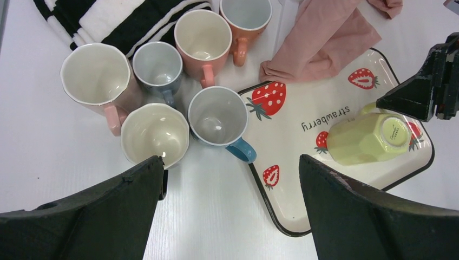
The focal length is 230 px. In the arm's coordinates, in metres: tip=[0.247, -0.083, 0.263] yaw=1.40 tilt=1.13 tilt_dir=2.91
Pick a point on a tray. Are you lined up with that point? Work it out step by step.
Tray: pixel (292, 187)
Where the gripper would land if lowered straight down: (210, 177)
Error right in the image ≈ 0.142 m
Error up in the image ≈ -0.016 m
Image right, in the arm's axes = (cos(yaw), sin(yaw)) = (cos(1.40), sin(1.40)) = (0.170, 0.985)
Image up, in the arm's axes = (-sin(yaw), cos(yaw)) = (-0.985, 0.170)
Move = error right × image right + error up × image up = 0.142 × (0.170, 0.985) + (-0.016) × (-0.985, 0.170) = (0.040, 0.137) m
New position = tip + move = (0.247, -0.083) + (0.040, 0.137) = (0.287, 0.054) m
Length of the move = √(0.040² + 0.137²) = 0.143 m
Lined up (within 0.02 m)? 0.143 ≥ 0.02, so no
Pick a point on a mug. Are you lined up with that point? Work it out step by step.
Mug: pixel (368, 138)
Where the gripper would land if lowered straight down: (210, 177)
Error right in the image ≈ 0.221 m
Error up in the image ≈ 0.051 m
Image right, in the arm's axes = (cos(yaw), sin(yaw)) = (cos(1.40), sin(1.40)) = (0.170, 0.985)
Image up, in the arm's axes = (-sin(yaw), cos(yaw)) = (-0.985, 0.170)
Move = error right × image right + error up × image up = 0.221 × (0.170, 0.985) + 0.051 × (-0.985, 0.170) = (-0.013, 0.226) m
New position = tip + move = (0.247, -0.083) + (-0.013, 0.226) = (0.234, 0.143) m
Length of the move = √((-0.013)² + 0.226²) = 0.226 m
Lined up (within 0.02 m)? 0.226 ≥ 0.02, so no
